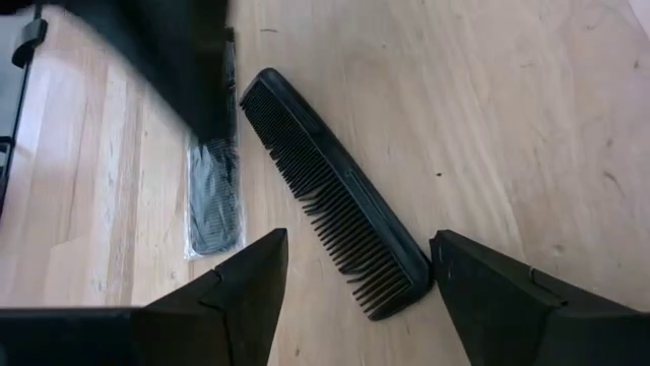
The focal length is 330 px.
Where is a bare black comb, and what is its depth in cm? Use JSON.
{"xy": [335, 193], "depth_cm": 12.7}
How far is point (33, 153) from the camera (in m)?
0.281
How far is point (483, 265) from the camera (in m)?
0.077
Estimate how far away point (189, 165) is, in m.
0.178
